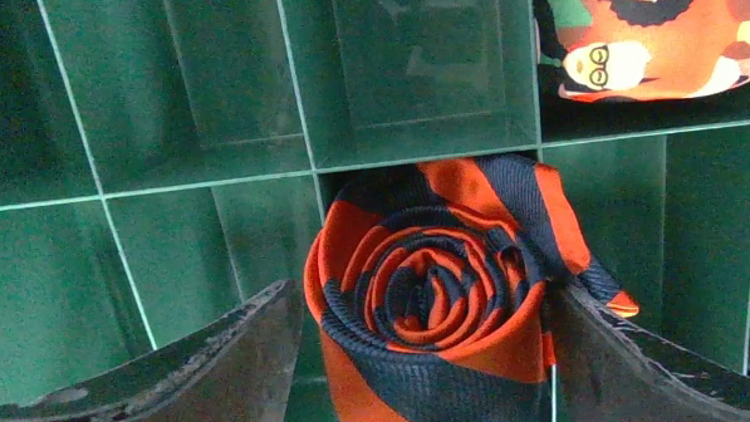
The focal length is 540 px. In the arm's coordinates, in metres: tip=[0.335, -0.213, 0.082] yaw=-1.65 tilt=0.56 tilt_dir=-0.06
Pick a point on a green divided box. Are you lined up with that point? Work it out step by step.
Green divided box: pixel (157, 78)
Going straight down, the gripper lands at: (420, 295)
Gap right in the image ≈ -0.091 m
Gap up in the image ≈ 0.056 m
Image right, in the arm's axes = (cos(yaw), sin(yaw)) = (cos(-1.65), sin(-1.65)) = (-0.079, -0.997)
Image up, in the arm's axes = (-sin(yaw), cos(yaw)) = (0.997, -0.079)
Move = gap right × image right + gap up × image up = -0.091 × (-0.079, -0.997) + 0.056 × (0.997, -0.079) = (0.063, 0.086) m
Goal = tip + move = (0.335, -0.213) + (0.063, 0.086) = (0.398, -0.127) m
Distance to move = √(0.063² + 0.086²) = 0.107 m
Lined up (within 0.02 m)? 0.107 ≥ 0.02, so no
